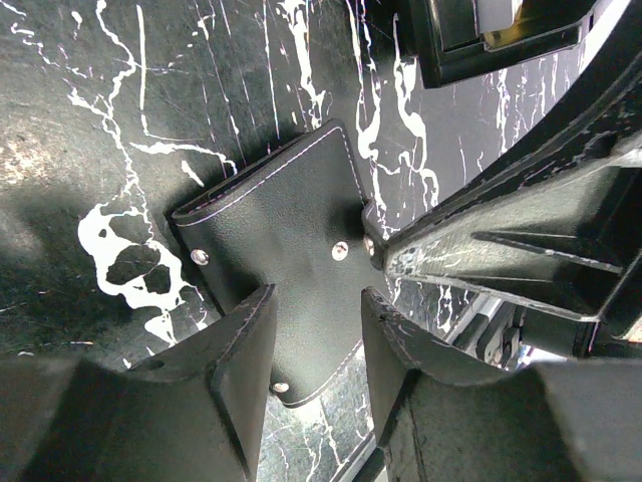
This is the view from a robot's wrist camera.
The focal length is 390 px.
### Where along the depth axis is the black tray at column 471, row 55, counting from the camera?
17.3 centimetres

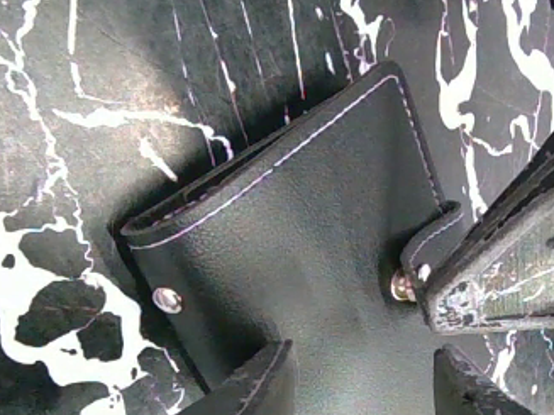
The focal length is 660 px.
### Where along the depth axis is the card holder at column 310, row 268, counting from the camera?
15.3 centimetres

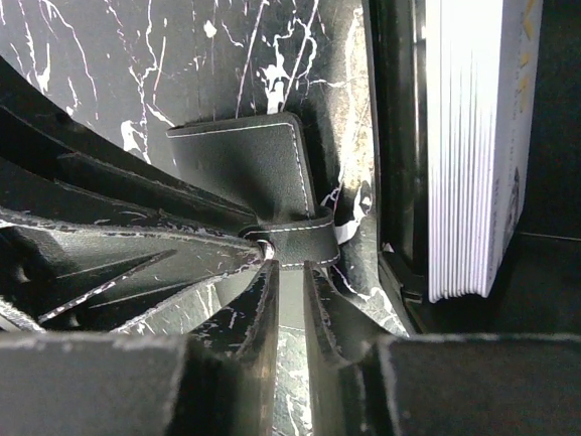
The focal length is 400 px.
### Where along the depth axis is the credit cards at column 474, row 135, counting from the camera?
7.3 centimetres

